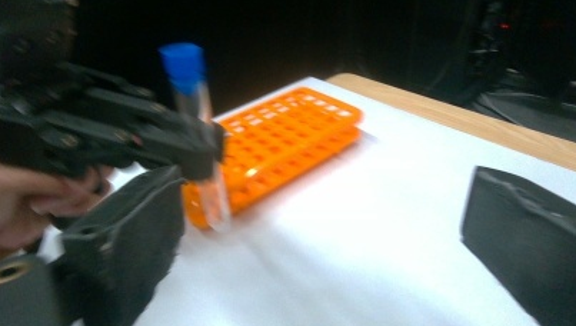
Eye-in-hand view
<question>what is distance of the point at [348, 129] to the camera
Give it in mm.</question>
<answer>388 mm.</answer>
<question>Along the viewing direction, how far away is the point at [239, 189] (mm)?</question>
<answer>Its depth is about 310 mm.</answer>
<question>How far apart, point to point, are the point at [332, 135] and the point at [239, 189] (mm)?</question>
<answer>Approximately 129 mm.</answer>
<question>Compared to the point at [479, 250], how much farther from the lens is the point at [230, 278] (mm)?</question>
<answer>About 192 mm further away.</answer>
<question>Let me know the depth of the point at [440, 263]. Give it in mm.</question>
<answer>About 262 mm.</answer>
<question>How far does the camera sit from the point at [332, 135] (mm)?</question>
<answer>It's about 366 mm away.</answer>
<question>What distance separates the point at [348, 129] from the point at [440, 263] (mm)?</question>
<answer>~187 mm</answer>
